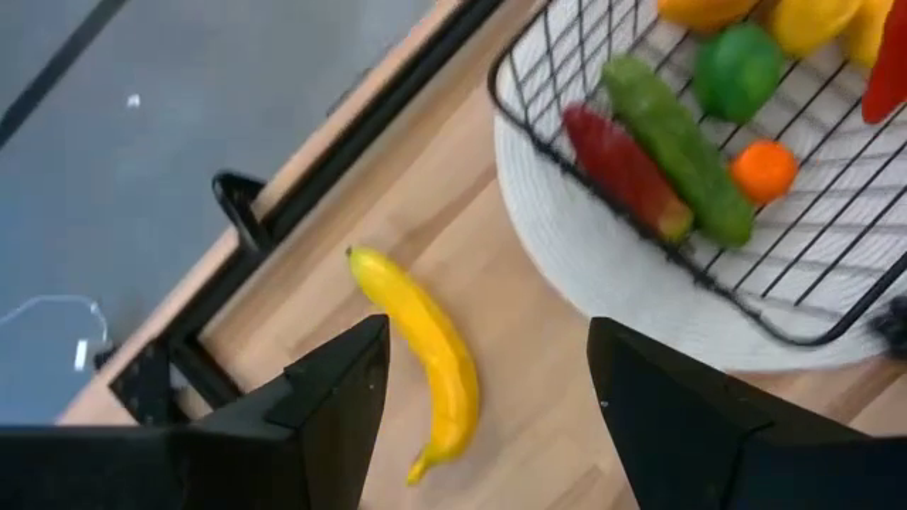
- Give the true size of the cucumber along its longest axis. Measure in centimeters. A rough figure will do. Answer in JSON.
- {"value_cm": 16}
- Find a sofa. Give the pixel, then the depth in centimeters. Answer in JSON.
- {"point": null, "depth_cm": null}
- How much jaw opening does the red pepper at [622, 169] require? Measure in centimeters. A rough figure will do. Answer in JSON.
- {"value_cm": 4}
